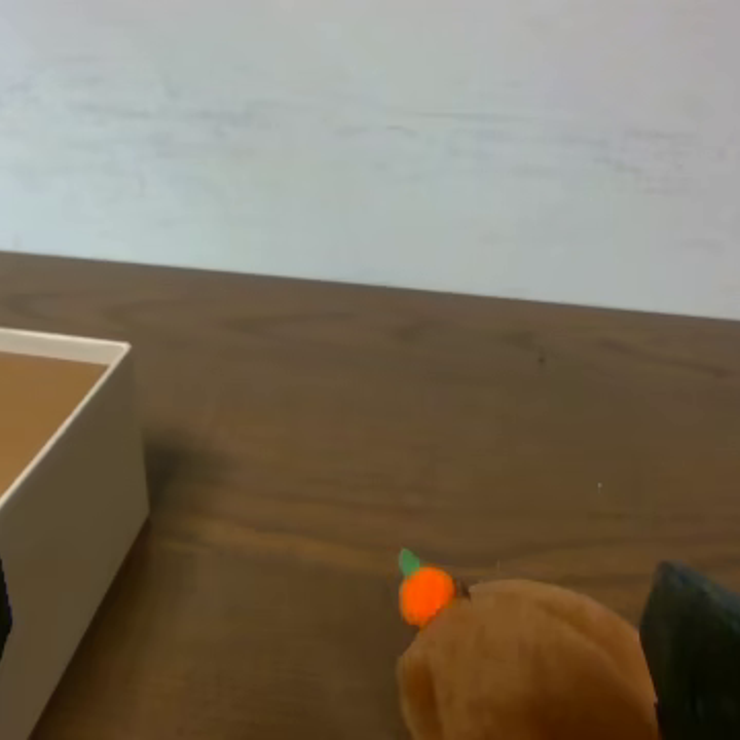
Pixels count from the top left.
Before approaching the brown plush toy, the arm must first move 72 millimeters to the right and 94 millimeters down.
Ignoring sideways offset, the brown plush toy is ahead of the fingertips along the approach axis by 65 millimeters.
